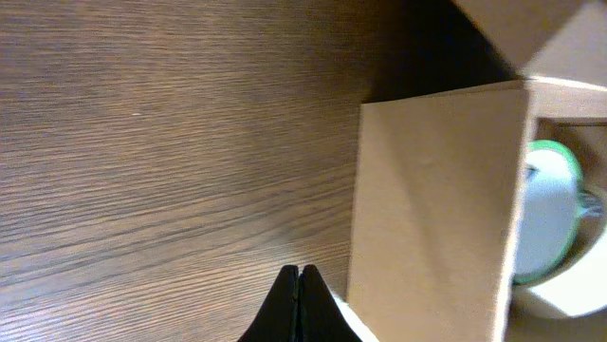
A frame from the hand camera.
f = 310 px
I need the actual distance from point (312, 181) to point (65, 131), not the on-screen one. Around 125 millimeters, point to point.
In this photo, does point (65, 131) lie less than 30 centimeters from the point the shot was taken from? Yep.
